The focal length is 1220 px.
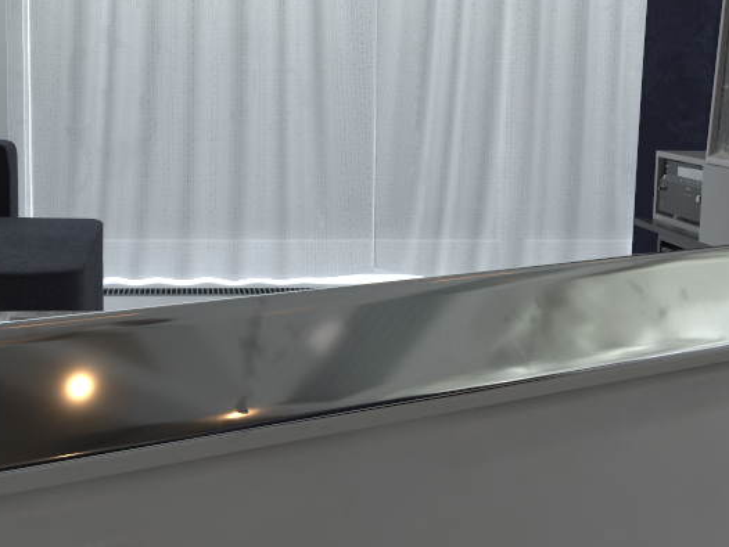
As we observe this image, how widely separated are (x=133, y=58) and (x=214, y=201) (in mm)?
533

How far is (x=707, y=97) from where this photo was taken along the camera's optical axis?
413cm

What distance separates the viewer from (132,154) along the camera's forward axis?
3.94m

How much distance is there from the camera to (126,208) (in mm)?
3966

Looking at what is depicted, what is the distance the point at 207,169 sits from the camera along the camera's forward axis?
3.99 metres

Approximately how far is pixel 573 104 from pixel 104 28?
1552mm

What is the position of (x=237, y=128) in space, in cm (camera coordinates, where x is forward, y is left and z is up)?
(392, 41, 47)

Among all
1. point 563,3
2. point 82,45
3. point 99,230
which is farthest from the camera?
point 563,3

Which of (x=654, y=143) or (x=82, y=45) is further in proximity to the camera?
(x=654, y=143)

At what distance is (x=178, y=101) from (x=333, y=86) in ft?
1.67

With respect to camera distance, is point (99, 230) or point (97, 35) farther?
point (97, 35)

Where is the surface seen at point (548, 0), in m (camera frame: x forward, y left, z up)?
(4.07, -0.61, 0.91)

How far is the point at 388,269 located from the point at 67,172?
43.5 inches

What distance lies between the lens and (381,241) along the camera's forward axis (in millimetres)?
4096

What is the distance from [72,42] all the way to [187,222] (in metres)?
0.68

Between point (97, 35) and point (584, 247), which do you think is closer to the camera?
point (97, 35)

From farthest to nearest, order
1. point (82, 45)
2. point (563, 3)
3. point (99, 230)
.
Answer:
point (563, 3)
point (82, 45)
point (99, 230)

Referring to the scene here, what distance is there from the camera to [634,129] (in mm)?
4186

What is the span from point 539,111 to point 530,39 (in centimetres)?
24

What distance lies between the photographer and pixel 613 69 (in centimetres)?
410

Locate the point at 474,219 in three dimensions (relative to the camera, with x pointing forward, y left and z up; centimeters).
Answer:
(410, -37, 18)

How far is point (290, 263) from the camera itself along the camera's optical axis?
4.05 metres

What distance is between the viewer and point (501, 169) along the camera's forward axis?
13.6ft
